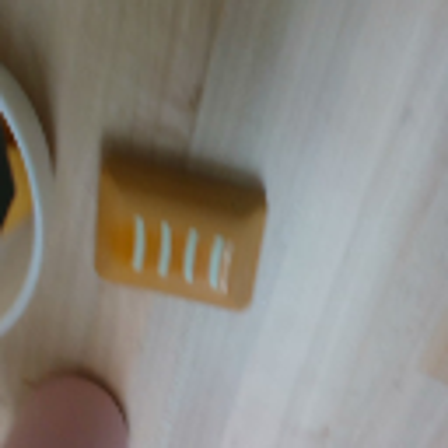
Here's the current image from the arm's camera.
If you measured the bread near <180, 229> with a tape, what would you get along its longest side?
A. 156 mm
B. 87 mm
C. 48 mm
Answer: B.
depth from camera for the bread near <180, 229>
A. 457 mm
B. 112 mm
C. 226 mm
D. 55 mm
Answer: C.
